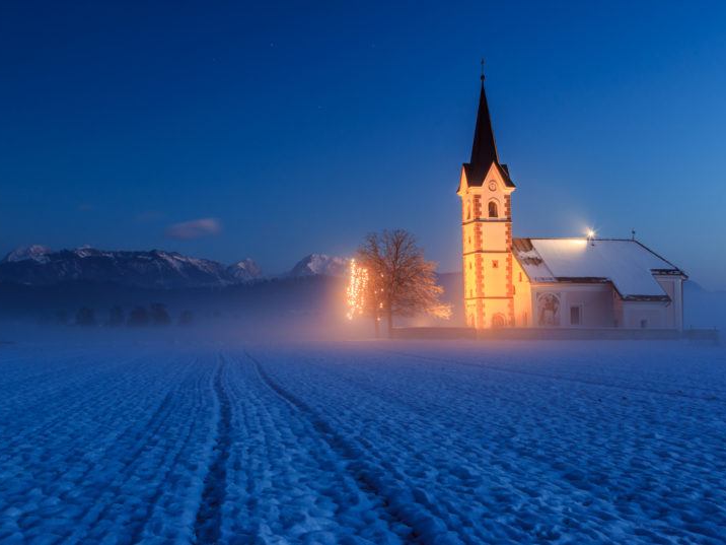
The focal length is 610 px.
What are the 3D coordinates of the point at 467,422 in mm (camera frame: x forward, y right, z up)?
(12789, 2201, -3152)

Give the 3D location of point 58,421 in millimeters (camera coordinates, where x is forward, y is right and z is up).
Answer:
(13575, -6926, -3390)

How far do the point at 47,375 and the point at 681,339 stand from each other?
159 ft

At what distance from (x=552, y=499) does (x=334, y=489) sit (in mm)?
2680

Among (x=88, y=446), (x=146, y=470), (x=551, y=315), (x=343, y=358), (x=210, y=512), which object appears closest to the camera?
(x=210, y=512)

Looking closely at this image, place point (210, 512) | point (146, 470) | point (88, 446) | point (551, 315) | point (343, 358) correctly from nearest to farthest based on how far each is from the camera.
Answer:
1. point (210, 512)
2. point (146, 470)
3. point (88, 446)
4. point (343, 358)
5. point (551, 315)

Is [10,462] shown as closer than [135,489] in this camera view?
No

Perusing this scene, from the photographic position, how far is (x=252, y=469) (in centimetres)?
882

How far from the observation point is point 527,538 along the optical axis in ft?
20.1

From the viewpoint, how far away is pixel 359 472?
28.4ft

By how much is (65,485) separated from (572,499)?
661cm

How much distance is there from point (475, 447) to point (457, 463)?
1281 mm

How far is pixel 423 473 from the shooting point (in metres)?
8.52

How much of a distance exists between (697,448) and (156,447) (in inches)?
363

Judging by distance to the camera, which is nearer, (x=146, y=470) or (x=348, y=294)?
(x=146, y=470)

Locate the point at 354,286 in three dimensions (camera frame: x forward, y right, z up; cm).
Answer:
(6147, -88, -145)

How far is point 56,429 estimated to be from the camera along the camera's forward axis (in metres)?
12.5

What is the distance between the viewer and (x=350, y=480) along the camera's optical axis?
8.22m

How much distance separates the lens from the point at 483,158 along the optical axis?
6299cm

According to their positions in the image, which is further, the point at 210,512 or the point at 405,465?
the point at 405,465

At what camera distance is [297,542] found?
6011mm

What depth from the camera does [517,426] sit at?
12.3m

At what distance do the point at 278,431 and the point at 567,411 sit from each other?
6919mm
